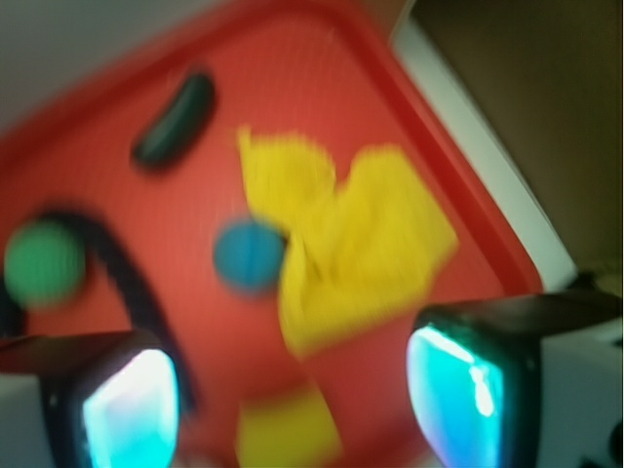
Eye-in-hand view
### What depth would a depth sensor at the camera report for the surface at <285, 273>?
1) 8.0 centimeters
2) 35.0 centimeters
3) 16.7 centimeters
3)

### I need to know: is the surface at <314, 412> over 28 centimeters from the camera?
1) Yes
2) No
2)

### How much is the distance from the surface at <253, 410> to the surface at <306, 389>?
1) 28.5 centimeters
2) 13.9 centimeters
3) 6.8 centimeters
4) 3.3 centimeters
4)

### I'd like to know the distance between the surface at <314, 412> and the surface at <259, 402>.
1) 7.8 centimeters
2) 2.3 centimeters
3) 3.4 centimeters
4) 5.2 centimeters
3)

### Tell me the distance between the camera and the surface at <268, 96>.
1) 83.8 centimeters
2) 20.6 centimeters
3) 41.6 centimeters
4) 10.2 centimeters
2)

### What is the distance between the camera and the surface at <168, 263>?
1) 42.0 centimeters
2) 9.0 centimeters
3) 19.4 centimeters
3)

### Guess how far the surface at <259, 402> is from the lens.
1) 10.3 centimeters
2) 18.8 centimeters
2)

